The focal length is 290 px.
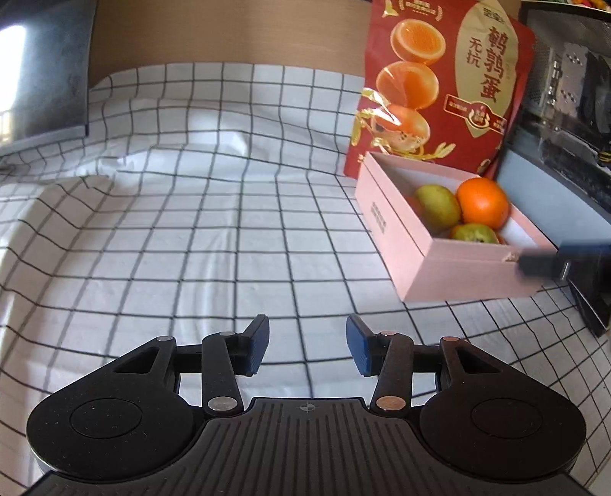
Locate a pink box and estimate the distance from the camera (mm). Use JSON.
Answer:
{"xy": [451, 267], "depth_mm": 219}

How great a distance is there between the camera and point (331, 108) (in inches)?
16.54

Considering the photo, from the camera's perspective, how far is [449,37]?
0.894ft

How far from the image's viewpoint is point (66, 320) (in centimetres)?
16.6

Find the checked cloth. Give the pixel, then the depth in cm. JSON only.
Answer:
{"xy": [191, 229], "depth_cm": 28.2}

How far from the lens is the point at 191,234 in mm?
274

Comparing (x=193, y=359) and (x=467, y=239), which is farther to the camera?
(x=467, y=239)

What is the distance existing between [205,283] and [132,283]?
67 millimetres

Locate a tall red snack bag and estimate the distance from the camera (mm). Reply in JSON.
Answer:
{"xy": [443, 88], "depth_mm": 314}

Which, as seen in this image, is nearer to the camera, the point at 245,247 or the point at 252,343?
the point at 252,343

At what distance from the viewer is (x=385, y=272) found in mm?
268

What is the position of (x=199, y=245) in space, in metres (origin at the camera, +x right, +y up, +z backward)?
(-0.103, 0.007, -0.263)

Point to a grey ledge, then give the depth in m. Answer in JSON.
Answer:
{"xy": [541, 186], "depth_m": 0.323}

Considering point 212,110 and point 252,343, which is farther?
point 212,110

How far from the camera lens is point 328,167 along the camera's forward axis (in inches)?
16.97

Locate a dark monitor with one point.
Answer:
(42, 69)

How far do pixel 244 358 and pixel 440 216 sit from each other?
28.2 centimetres

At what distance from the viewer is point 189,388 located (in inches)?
5.96

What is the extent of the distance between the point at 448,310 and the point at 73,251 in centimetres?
37.8

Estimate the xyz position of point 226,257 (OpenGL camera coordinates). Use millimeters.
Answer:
(-73, -5, -256)

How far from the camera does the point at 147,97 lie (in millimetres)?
355

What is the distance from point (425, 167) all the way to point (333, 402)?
1.241ft
